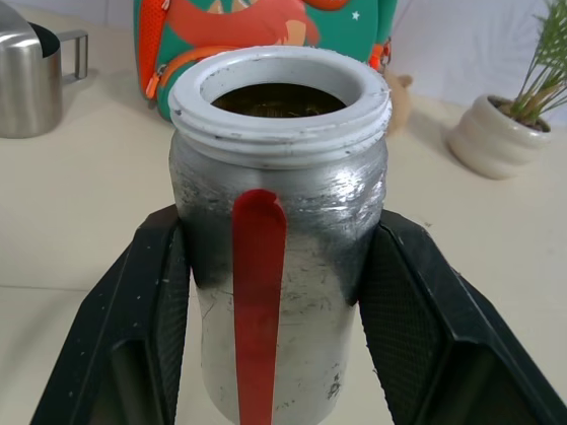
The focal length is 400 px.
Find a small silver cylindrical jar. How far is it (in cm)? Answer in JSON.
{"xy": [322, 163], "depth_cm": 6.4}
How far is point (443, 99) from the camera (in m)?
0.659
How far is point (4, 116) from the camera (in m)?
0.314
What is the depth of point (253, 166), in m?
0.065
